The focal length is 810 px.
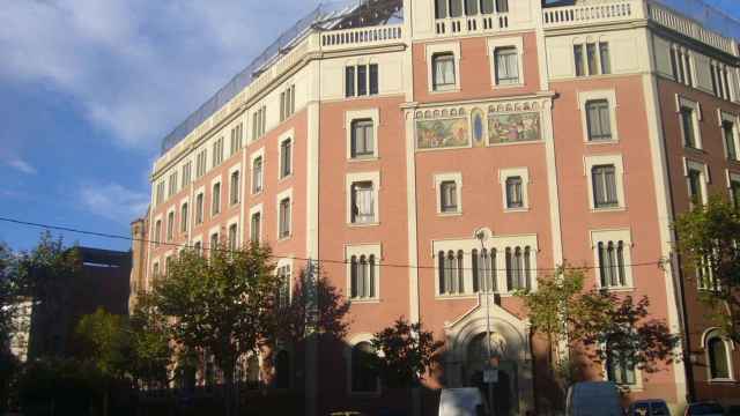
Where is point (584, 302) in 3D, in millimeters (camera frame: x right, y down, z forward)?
(9645, 4237, 36344)

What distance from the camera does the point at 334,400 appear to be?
40.8m

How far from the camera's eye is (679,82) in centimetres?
4378

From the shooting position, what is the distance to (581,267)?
3875cm

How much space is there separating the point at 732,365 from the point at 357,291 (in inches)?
748

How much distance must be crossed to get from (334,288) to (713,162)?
21.7 metres

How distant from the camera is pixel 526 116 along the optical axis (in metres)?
42.3

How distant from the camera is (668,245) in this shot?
3962 centimetres

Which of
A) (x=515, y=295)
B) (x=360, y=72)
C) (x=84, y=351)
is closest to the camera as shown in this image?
(x=515, y=295)

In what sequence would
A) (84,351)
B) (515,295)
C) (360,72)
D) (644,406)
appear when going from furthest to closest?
(84,351), (360,72), (515,295), (644,406)

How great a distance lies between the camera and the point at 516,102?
4244 cm

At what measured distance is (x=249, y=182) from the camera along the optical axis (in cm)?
5138

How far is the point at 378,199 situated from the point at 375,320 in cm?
643

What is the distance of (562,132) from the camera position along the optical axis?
42000mm

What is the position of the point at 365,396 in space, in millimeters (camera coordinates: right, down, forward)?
(-204, 9510, 40656)

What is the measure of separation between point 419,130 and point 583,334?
45.4 ft

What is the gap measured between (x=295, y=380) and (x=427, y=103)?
53.3ft

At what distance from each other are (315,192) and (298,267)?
4165mm

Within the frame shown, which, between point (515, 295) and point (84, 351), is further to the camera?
point (84, 351)

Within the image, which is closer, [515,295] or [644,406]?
[644,406]

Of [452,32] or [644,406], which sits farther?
[452,32]

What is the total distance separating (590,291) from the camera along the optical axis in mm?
37688

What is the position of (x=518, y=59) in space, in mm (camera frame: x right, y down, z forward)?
(7956, -7956, 43281)
